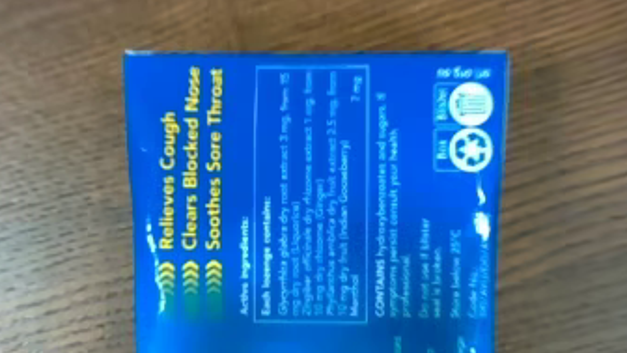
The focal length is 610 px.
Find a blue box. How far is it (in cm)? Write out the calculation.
Position in the image: (316, 161)
Edges: (137, 294), (493, 294)
Apparent span = 493 - 137 = 356 px
Real span ≈ 7.3 cm
Distance from the camera = focal length · real span / apparent span = 610 · 7.3 / 356 = 12.5 cm
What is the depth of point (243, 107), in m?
0.12
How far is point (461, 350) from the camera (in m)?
0.12
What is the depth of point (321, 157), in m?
0.12
